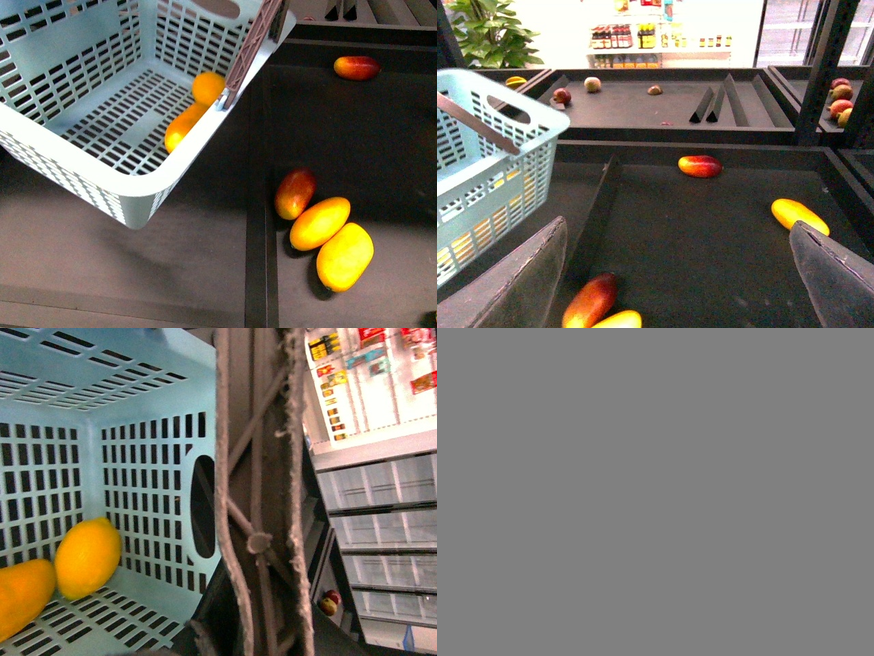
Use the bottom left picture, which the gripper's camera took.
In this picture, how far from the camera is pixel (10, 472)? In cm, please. 26.1 cm
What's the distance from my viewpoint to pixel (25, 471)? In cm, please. 27.0 cm
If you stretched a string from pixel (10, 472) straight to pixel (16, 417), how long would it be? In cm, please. 5.3 cm
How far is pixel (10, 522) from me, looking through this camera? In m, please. 0.263 m
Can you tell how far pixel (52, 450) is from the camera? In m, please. 0.287 m
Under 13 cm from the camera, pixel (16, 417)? no
